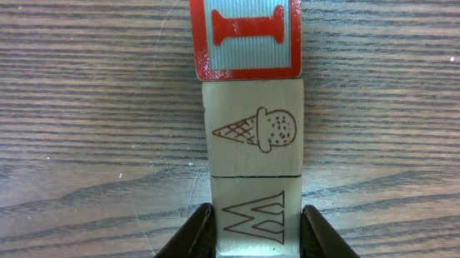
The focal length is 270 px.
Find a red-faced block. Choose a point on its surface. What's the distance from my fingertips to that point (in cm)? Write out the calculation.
Where the fingertips would meet: pixel (257, 220), depth ≈ 9.5 cm
Red-faced block: pixel (244, 2), depth ≈ 7.1 cm
Forward = object depth − fingertip depth = 7.1 − 9.5 = -2.4 cm
Right of the fingertips ≈ -0.3 cm
Down from the fingertips ≈ -6.6 cm
Straight-line distance = √(forward² + right² + down²) = √((-2.4)² + (-0.3)² + (-6.6)²) = 7.0 cm
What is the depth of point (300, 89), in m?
0.077
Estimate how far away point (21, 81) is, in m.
0.110
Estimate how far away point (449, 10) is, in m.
0.097
